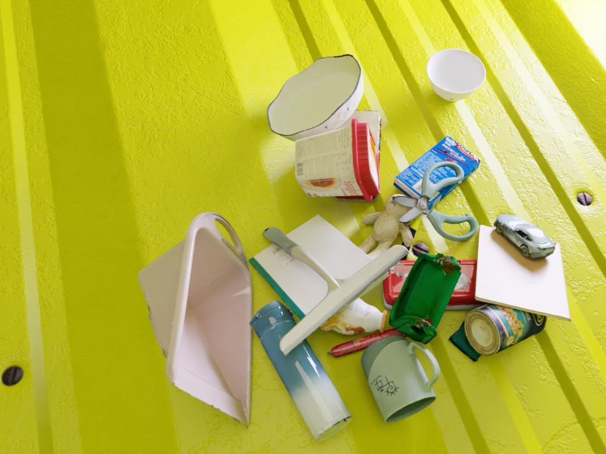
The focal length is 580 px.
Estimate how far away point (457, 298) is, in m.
0.94
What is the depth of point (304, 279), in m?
0.93
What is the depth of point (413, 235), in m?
1.01
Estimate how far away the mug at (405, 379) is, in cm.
85.6
